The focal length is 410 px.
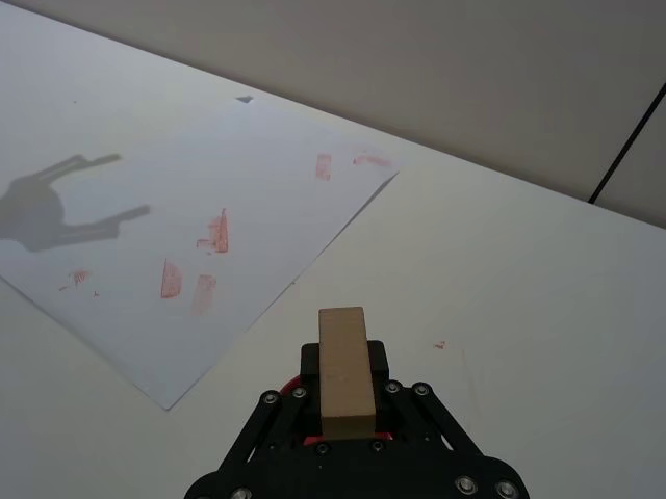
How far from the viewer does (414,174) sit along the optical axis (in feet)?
1.265

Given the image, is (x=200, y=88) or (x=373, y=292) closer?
(x=373, y=292)

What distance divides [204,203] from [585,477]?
31.0 cm

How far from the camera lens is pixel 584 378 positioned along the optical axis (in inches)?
9.96

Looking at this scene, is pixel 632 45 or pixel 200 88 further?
pixel 200 88

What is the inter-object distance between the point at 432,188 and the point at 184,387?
0.858 ft

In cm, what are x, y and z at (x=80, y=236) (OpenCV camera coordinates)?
(-18.8, -1.0, 30.0)

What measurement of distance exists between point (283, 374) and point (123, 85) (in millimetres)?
391

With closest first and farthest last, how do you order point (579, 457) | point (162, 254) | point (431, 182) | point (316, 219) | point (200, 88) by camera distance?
point (579, 457) < point (162, 254) < point (316, 219) < point (431, 182) < point (200, 88)

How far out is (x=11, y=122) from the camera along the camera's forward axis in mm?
389

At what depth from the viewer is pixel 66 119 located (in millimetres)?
398

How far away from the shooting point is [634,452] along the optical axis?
0.224 m

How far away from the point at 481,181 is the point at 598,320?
160 mm

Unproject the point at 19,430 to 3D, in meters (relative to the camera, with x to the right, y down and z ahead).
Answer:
(-0.162, 0.093, 0.208)

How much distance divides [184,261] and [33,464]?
0.461ft

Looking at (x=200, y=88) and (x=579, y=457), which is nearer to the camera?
(x=579, y=457)

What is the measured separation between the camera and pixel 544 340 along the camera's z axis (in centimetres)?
27.1

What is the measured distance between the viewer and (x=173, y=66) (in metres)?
0.497

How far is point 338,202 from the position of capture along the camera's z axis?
1.145ft

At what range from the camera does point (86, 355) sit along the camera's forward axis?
238 mm

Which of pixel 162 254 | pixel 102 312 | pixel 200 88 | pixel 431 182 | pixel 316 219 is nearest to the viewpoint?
pixel 102 312

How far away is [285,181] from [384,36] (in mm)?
174

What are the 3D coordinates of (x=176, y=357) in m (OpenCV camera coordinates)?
(-0.094, 0.064, 0.242)
